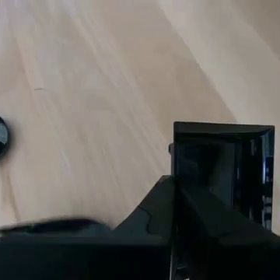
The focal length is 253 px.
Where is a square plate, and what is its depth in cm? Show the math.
Location: (224, 166)
Endpoints: (171, 173), (273, 177)
Span in pixels = sqrt((273 - 171)^2 + (177 - 173)^2) = 102 px
Actual span: about 4.4 cm
Depth = focal length * actual span / span in pixels = 253 * 4.4 / 102 = 10.9 cm
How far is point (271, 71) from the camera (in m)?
0.173
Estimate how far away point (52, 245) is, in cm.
3.4
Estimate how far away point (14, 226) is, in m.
0.189
